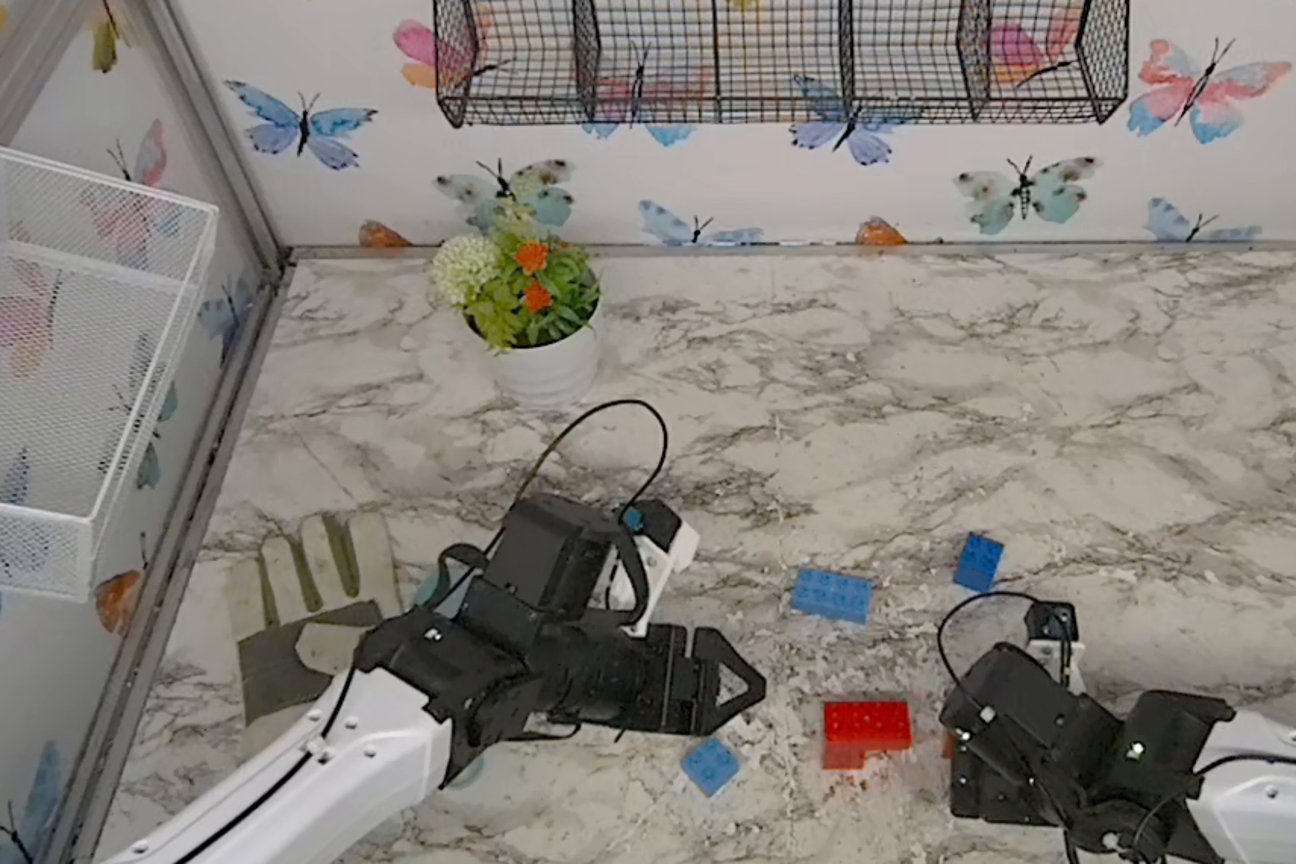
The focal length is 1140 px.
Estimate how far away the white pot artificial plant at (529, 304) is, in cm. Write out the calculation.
Physical size ≈ 11.5 cm
Endpoints: (473, 342), (585, 267)
Size in pixels = √((585 − 473)² + (342 − 267)²) = 135 px
Distance = focal length × physical size / size in pixels = 1140 × 11.5 / 135 = 97.1 cm
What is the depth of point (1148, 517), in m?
1.028
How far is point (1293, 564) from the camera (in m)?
0.993
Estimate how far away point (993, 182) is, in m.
1.209
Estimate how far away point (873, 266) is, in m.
1.228
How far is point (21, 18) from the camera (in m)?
0.848
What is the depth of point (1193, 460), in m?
1.067
